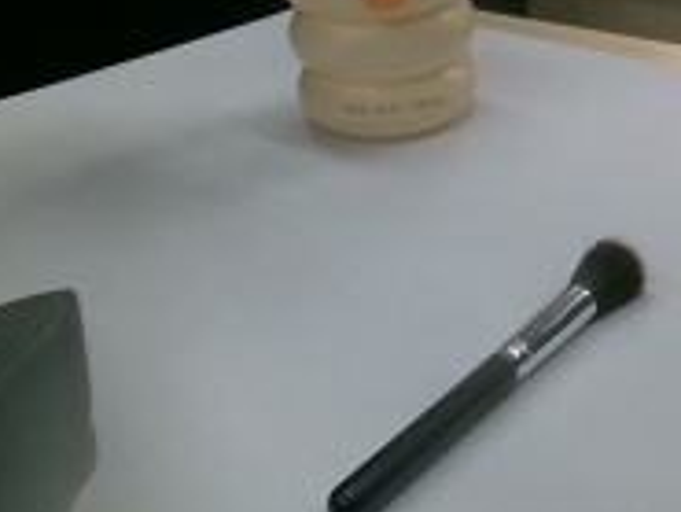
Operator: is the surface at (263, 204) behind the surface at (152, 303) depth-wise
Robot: Yes
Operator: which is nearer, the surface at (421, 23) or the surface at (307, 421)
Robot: The surface at (307, 421)
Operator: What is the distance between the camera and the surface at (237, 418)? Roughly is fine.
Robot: 26 cm
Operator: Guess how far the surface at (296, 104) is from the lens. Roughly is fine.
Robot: 50 cm
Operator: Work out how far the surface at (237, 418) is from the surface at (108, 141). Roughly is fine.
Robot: 28 cm
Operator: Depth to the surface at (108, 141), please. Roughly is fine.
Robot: 49 cm
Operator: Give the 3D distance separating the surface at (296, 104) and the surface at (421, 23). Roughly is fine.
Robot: 12 cm
